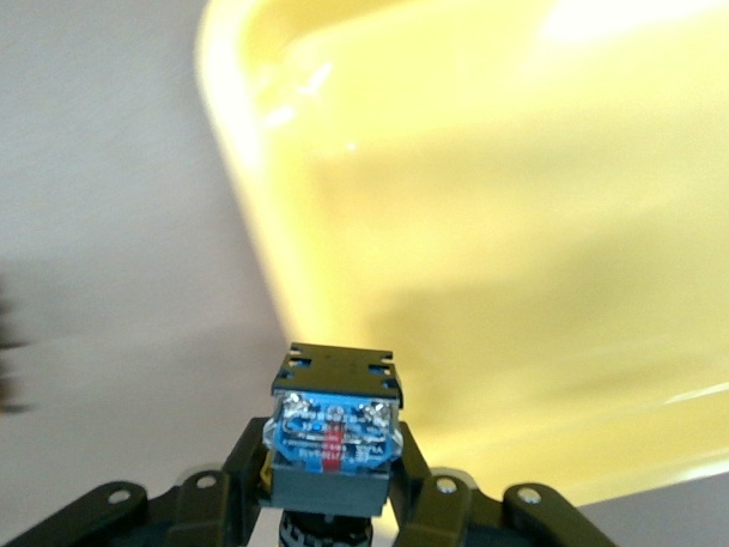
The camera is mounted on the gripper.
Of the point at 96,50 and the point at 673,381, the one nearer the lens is the point at 96,50.
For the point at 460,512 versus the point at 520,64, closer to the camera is the point at 460,512.
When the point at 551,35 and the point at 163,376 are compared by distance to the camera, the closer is the point at 551,35.
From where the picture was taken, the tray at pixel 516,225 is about twenty-one centimetres away.
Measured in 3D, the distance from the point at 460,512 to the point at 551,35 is eighteen centimetres.
